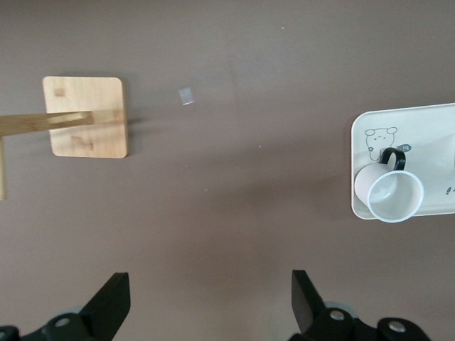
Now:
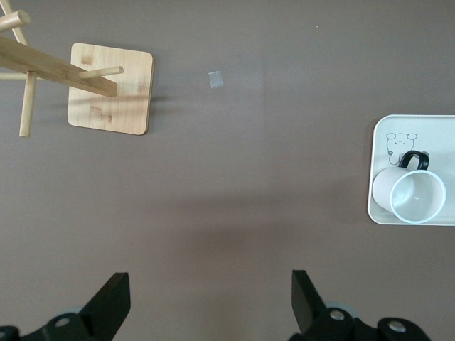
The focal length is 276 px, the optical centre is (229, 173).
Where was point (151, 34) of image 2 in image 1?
[116, 58]
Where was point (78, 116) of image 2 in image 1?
[62, 147]
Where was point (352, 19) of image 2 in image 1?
[318, 15]
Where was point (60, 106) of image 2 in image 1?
[44, 139]
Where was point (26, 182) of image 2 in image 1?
[28, 211]
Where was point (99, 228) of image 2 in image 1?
[101, 245]
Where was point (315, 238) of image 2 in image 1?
[302, 237]
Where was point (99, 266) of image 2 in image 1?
[107, 279]
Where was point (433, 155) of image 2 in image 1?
[415, 146]
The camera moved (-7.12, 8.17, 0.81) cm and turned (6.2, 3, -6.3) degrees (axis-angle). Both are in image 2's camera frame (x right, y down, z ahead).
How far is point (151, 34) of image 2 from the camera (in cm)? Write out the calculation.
Match in image 1: (116, 58)
Lens distortion: small
Without the rotation = (116, 58) rotated by (-6.2, -3, 6.3) degrees = (115, 78)
Parallax in y = 78 - 34 = 44 px
Pixels from centre = 78 - 173 = -95 px
Depth = (focal length * move down - pixels from centre * move ahead) / parallax = (276 * 8.17 - (-95) * 0.81) / 44 = (2254.92 - (-76.95)) / 44 = 2331.87 / 44 = 53.0 cm
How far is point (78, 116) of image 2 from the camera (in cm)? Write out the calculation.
Match in image 1: (62, 147)
Lens distortion: small
Without the rotation = (62, 147) rotated by (-6.2, -3, 6.3) degrees = (45, 157)
Parallax in y = 157 - 116 = 41 px
Pixels from centre = 157 - 173 = -16 px
Depth = (focal length * move down - pixels from centre * move ahead) / parallax = (276 * 8.17 - (-16) * 0.81) / 41 = (2254.92 - (-12.96)) / 41 = 2267.88 / 41 = 55.3 cm
